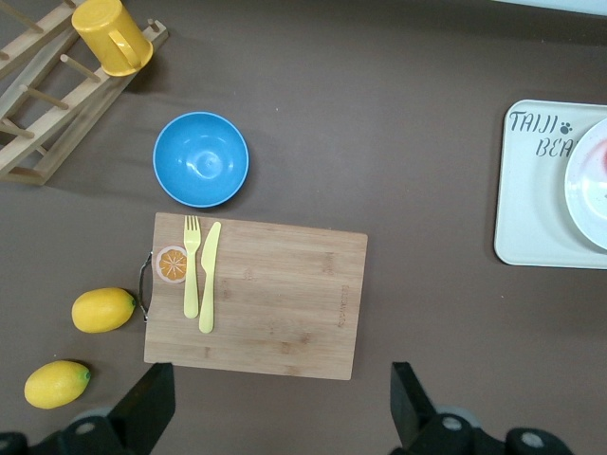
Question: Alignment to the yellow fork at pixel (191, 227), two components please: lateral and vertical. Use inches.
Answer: Shift it 6.6 inches left and 1.3 inches up.

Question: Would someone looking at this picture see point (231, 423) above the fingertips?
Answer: No.

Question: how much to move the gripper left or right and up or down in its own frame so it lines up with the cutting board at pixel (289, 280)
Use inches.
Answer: Move the gripper 0.7 inches left and 2.0 inches down.

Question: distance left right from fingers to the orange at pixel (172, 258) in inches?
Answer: Roughly 7.8 inches left.

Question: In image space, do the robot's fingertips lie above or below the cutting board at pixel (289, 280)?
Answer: In the image, the robot's fingertips are below the cutting board at pixel (289, 280).

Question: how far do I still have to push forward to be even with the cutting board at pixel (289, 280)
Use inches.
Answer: 16.1 inches along the approach axis.

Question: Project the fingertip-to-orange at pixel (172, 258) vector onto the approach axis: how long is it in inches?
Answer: 15.7 inches in the pointing direction.

